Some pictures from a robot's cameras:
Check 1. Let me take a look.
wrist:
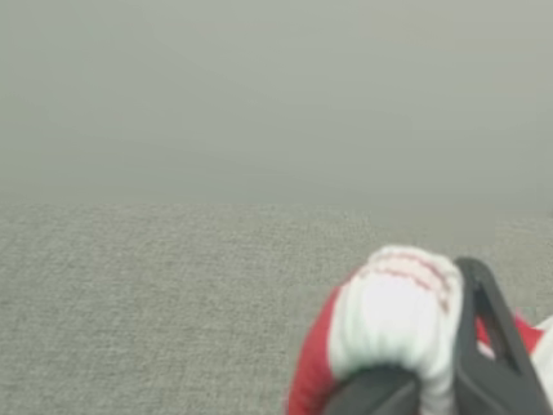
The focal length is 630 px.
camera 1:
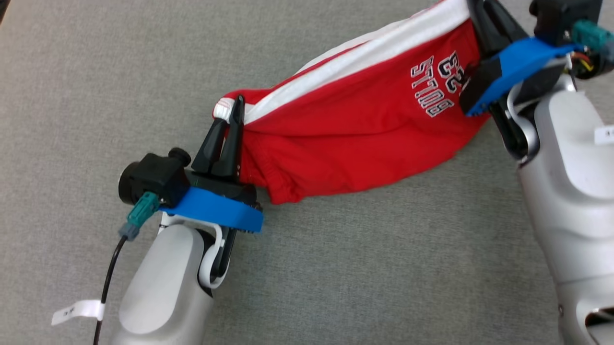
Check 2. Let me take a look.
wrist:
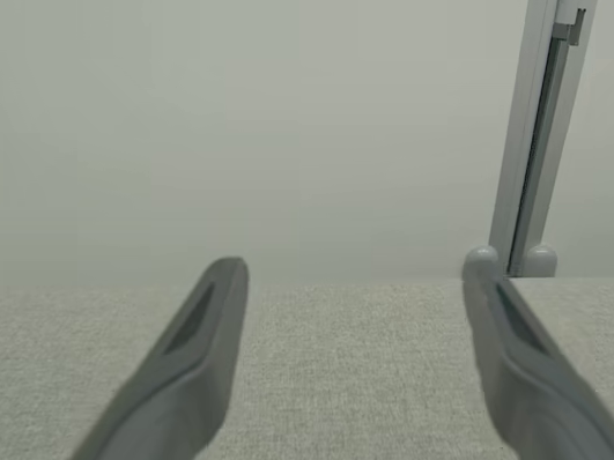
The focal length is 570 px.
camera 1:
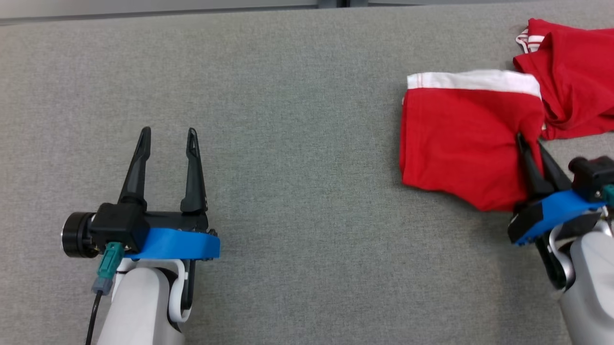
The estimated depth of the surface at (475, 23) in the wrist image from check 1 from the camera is 54.0 centimetres.
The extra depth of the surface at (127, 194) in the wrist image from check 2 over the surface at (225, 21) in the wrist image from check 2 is 8.3 centimetres.
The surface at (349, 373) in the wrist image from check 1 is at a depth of 8.0 centimetres.
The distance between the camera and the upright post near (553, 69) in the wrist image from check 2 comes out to 57.0 centimetres.
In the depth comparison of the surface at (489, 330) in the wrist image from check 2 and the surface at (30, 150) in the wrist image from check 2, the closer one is the surface at (489, 330) in the wrist image from check 2.
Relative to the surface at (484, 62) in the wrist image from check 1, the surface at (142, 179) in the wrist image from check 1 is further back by 11.2 centimetres.
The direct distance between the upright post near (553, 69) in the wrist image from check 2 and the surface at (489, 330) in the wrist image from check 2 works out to 56.7 centimetres.
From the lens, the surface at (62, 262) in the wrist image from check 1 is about 28.5 centimetres away.
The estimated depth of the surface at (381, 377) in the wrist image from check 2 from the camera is 25.9 centimetres.
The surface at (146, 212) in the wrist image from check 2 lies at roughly 63.7 centimetres from the camera.
